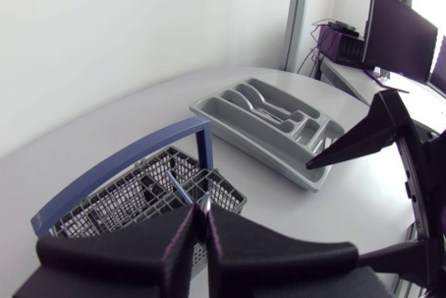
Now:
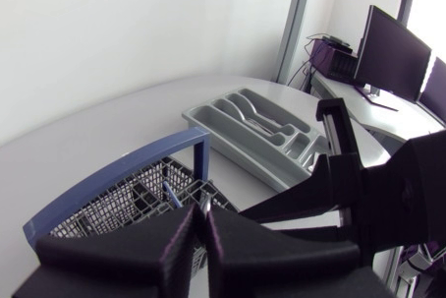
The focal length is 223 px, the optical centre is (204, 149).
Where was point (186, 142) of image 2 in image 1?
[186, 130]
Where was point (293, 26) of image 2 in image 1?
[296, 12]
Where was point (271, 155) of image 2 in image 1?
[280, 143]
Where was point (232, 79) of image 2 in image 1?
[239, 70]
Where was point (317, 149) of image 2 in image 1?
[328, 135]
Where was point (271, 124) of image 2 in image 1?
[280, 112]
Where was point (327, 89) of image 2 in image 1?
[337, 75]
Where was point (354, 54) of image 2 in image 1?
[360, 37]
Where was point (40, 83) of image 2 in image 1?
[48, 88]
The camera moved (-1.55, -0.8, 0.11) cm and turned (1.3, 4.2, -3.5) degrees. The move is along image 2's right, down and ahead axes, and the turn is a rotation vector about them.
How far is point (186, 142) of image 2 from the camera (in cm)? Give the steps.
Match in image 1: (186, 130)
Lens distortion: small
Corrected for the turn = (186, 130) rotated by (-1.3, -4.2, 3.5) degrees = (171, 133)
Disparity in x = 171 - 186 = -15 px
Pixels from centre = 171 - 204 = -33 px
Depth = (focal length × move right - pixels from centre × move ahead) / disparity = (223 × (-1.55) - (-33) × 0.11) / (-15) = (-345.65 - (-3.63)) / (-15) = -342.02 / (-15) = 22.8 cm
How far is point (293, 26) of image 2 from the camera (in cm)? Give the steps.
Match in image 1: (296, 12)
Lens distortion: too large to triangulate
Estimated depth ≈ 78.8 cm
